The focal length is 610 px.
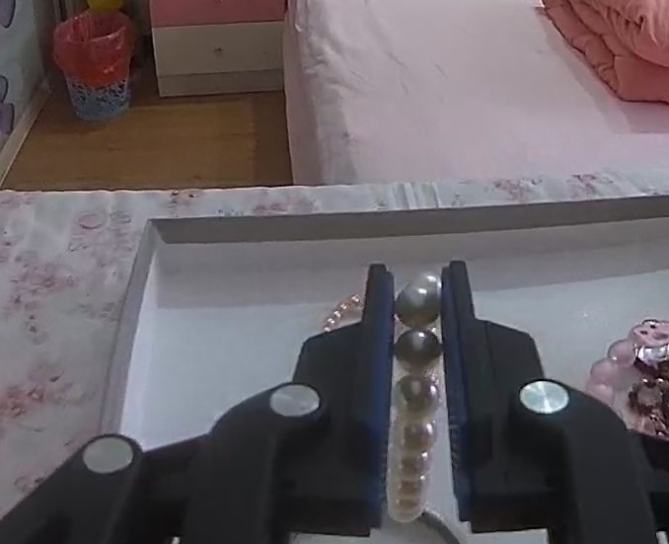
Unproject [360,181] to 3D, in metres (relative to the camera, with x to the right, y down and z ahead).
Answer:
(0.038, -0.133, 0.885)

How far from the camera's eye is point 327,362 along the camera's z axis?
0.314 feet

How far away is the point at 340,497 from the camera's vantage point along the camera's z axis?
2.87 inches

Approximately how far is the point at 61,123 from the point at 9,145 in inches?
9.05

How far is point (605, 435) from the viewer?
0.07 metres

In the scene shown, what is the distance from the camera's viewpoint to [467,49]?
1204 mm

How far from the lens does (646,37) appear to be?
93.9 centimetres

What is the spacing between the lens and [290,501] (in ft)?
0.24

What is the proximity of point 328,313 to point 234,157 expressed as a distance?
4.742 ft

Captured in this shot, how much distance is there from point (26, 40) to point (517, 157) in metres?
1.59

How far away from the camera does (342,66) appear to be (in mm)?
1139

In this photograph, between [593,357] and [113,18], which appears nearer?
[593,357]

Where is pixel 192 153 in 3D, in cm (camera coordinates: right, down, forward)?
(-40.8, -32.4, 167.9)

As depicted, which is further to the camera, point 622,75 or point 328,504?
point 622,75

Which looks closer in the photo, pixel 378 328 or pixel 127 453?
pixel 127 453

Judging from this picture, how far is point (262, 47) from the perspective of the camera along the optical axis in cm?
180.0

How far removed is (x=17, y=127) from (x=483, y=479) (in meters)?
1.93

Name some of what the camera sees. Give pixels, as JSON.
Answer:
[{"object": "pearl strand", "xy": [417, 410]}]
